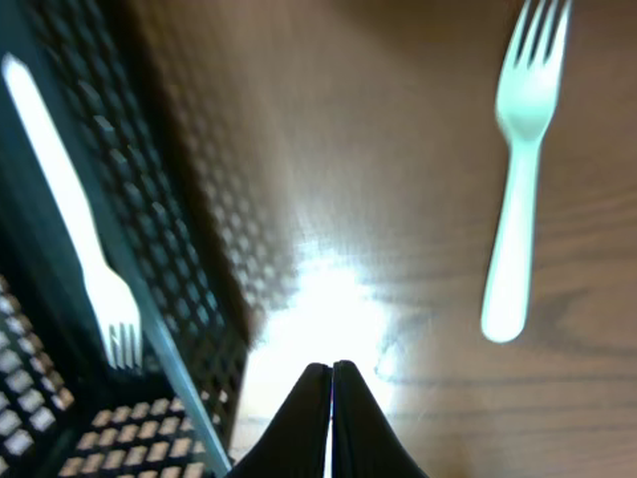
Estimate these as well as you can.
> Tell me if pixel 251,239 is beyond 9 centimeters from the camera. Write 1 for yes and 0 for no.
1
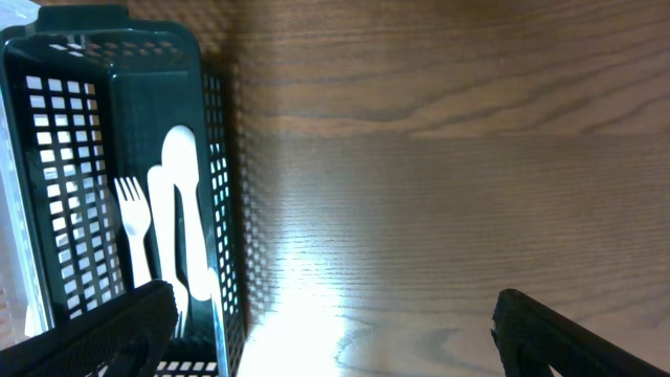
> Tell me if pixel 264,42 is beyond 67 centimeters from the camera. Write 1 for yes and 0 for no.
0
